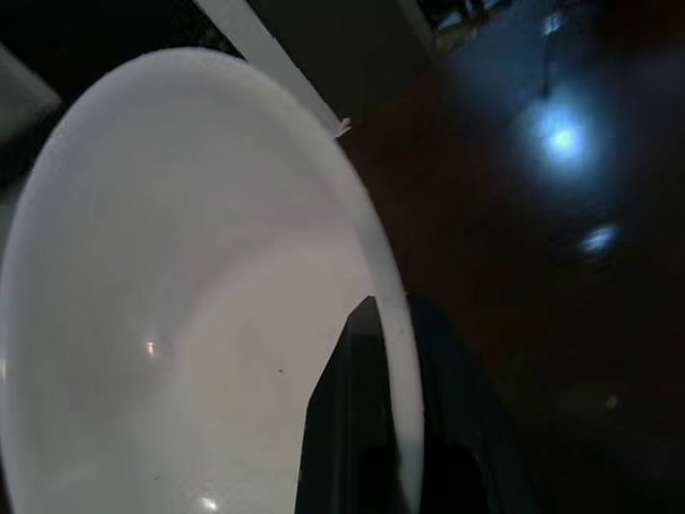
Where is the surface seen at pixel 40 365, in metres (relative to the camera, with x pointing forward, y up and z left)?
(0.144, -0.037, 0.099)

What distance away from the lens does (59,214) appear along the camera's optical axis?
0.135 metres

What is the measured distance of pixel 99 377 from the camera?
0.152 meters

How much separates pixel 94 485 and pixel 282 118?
0.446ft

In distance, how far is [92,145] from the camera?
12.0 cm

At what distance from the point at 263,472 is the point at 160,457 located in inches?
1.58

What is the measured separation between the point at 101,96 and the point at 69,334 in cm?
8.5

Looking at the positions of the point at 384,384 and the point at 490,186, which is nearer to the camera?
the point at 384,384

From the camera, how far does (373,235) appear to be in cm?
7.2

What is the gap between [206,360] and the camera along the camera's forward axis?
0.147m

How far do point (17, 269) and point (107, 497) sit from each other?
7.7 cm

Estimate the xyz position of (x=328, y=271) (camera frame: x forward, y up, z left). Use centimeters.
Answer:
(11.7, -0.5, 0.4)

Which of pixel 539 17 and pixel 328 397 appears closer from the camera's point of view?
pixel 328 397

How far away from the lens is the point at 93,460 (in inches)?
5.69

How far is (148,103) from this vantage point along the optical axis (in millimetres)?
103

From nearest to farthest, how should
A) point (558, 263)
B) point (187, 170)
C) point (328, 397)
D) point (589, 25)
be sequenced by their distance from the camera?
point (328, 397) < point (187, 170) < point (558, 263) < point (589, 25)

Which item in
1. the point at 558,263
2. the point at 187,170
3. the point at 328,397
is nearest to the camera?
the point at 328,397

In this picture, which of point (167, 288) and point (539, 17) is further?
point (539, 17)

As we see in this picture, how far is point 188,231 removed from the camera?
0.460 feet

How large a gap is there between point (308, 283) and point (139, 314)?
70 millimetres

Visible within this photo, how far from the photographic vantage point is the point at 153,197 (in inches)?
5.31

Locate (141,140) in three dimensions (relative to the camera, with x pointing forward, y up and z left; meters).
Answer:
(0.117, 0.030, 0.053)
